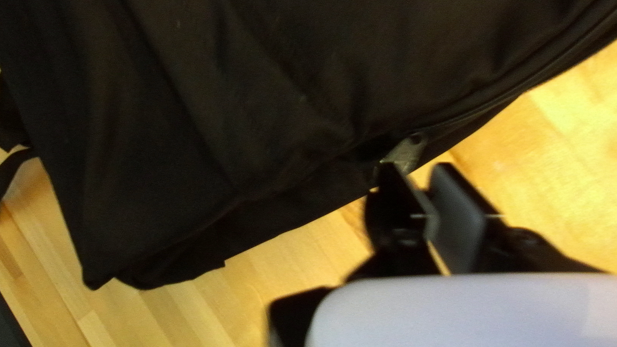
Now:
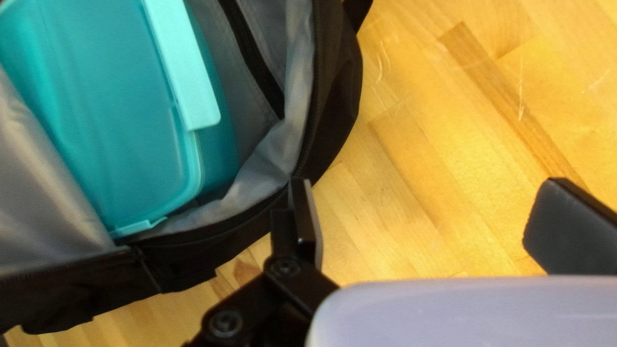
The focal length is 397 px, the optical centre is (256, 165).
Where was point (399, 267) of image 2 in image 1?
[614, 148]
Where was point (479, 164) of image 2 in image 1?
out of view
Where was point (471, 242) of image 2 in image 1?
out of view
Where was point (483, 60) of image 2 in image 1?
out of view
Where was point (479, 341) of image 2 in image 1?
on the gripper
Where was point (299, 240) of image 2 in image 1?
on the gripper
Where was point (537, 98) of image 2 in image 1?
out of view
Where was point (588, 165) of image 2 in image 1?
out of view
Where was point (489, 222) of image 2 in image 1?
out of view
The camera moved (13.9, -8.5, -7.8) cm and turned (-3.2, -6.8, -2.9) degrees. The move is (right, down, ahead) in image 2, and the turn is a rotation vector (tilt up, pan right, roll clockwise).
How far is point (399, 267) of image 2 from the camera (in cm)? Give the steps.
In image 1: (614, 148)
Lens distortion: small
Corrected for the turn = (614, 148) rotated by (3.2, 6.8, 2.9) degrees = (713, 144)
Shift in x = 713 - 399 = 314 px
Pixels from centre = 713 - 256 = 457 px
Depth = (focal length * move right - pixels from centre * move ahead) / shift = (397 * 13.9 - 457 * (-7.8)) / 314 = (5518.3 - (-3564.6)) / 314 = 9082.9 / 314 = 28.9 cm
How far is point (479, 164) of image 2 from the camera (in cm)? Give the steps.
In image 1: out of view, so can't triangulate
Estimated depth ≈ 25.6 cm
